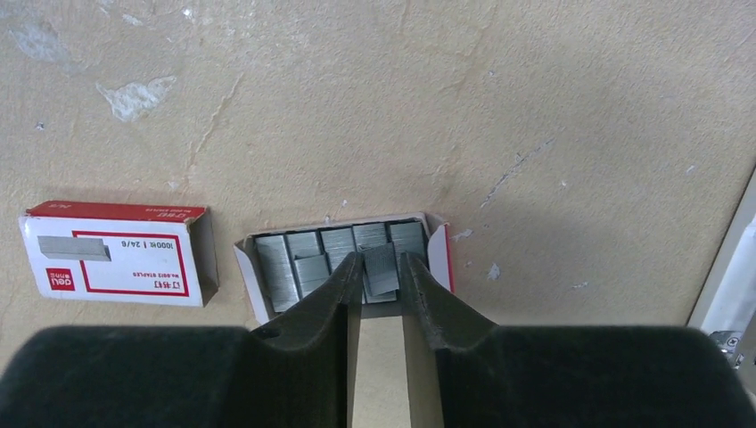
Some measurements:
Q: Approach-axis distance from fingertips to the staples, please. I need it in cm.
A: 0.6
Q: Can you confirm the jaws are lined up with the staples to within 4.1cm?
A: Yep.
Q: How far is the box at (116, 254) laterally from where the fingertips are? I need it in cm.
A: 10.4 left
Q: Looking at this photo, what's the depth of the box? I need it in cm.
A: 15.0
